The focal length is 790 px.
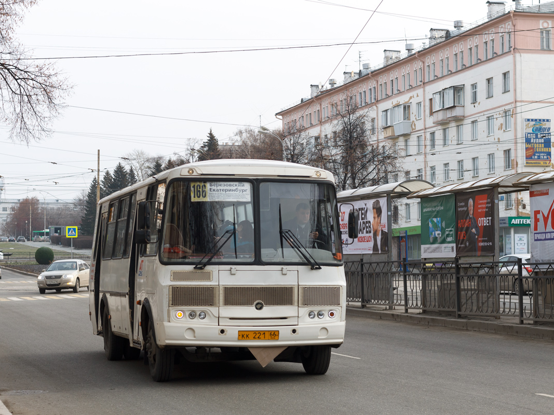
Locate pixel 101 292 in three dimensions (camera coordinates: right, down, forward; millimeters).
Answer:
(-2961, 1441, 13247)

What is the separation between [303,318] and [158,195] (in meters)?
2.47

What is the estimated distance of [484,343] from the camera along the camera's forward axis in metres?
14.3

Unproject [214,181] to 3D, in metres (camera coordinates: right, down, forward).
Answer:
(-0.78, -0.32, 9.74)

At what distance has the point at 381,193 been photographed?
73.3 feet

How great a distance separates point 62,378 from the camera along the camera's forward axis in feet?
34.8

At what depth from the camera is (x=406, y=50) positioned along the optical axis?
70555mm

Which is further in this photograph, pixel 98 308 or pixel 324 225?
pixel 98 308

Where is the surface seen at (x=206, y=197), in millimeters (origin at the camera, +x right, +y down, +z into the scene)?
(-868, -124, 9668)

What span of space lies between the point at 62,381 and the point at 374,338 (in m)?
7.03

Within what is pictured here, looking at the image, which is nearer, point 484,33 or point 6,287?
point 6,287

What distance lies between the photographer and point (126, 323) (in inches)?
441

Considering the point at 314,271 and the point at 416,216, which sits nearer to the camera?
the point at 314,271

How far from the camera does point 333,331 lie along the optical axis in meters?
9.61

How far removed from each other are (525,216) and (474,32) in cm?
1509

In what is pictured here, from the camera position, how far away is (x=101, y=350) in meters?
14.1

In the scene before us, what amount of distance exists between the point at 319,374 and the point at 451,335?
651 centimetres

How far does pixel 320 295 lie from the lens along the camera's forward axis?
9611mm

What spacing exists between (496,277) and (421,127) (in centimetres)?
5162

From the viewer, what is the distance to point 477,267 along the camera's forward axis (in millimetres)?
17349

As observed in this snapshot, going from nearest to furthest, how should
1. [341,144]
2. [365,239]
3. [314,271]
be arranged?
1. [314,271]
2. [365,239]
3. [341,144]

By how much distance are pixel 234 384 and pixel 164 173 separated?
2.81m

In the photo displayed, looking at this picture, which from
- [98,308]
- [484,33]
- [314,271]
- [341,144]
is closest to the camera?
[314,271]
